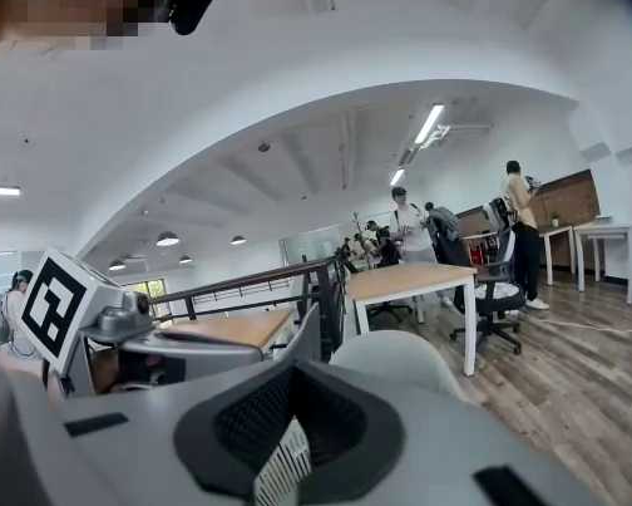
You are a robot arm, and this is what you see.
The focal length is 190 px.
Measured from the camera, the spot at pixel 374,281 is one hundred forty-five centimetres away.
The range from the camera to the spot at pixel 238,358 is fourteen centimetres.
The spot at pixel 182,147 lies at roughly one hundred forty-two centimetres from the camera.
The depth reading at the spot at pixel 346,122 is three hundred fifteen centimetres.
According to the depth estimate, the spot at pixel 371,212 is five hundred ninety-seven centimetres from the camera.
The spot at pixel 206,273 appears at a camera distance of five hundred eighty-one centimetres.
